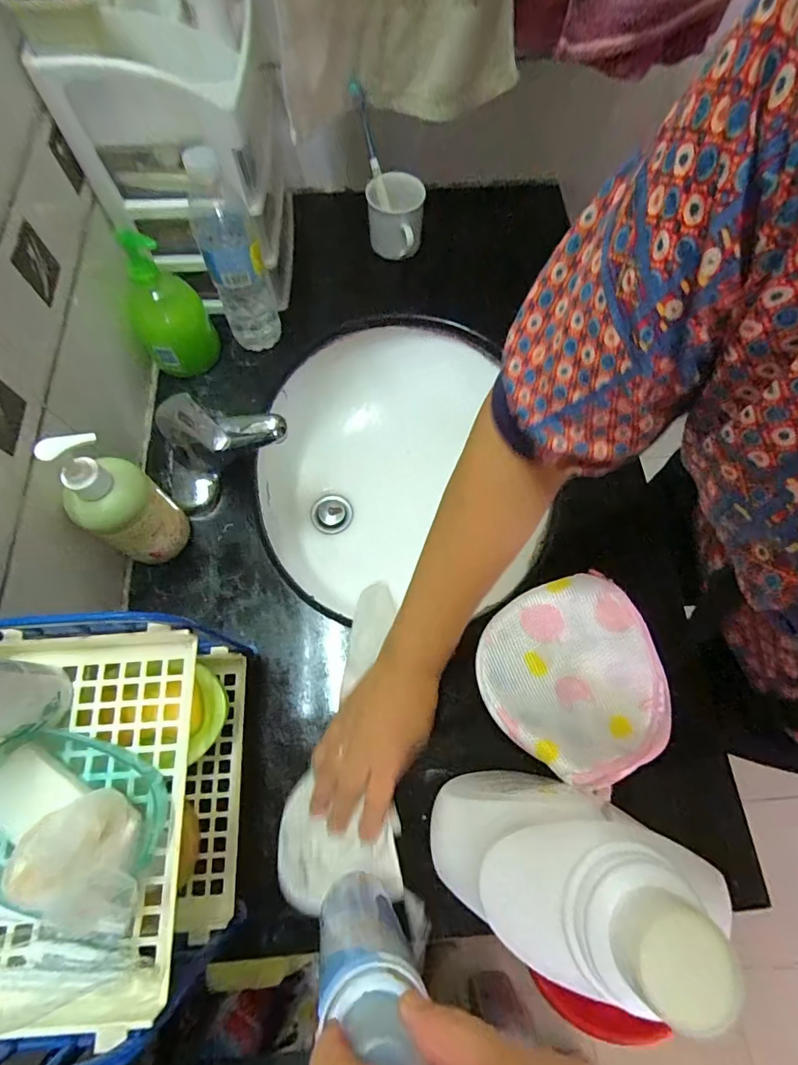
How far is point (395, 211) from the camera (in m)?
0.617
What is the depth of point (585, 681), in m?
0.420
